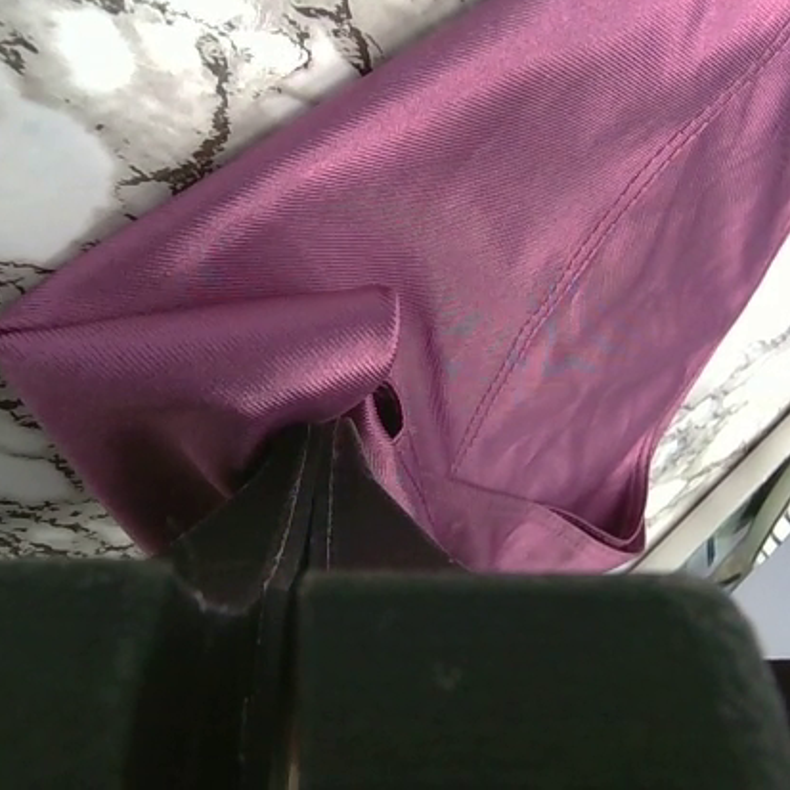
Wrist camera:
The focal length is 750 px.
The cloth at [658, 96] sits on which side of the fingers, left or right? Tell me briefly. Looks like right.
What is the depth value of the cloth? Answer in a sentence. The camera is 16.4 cm from the cloth.
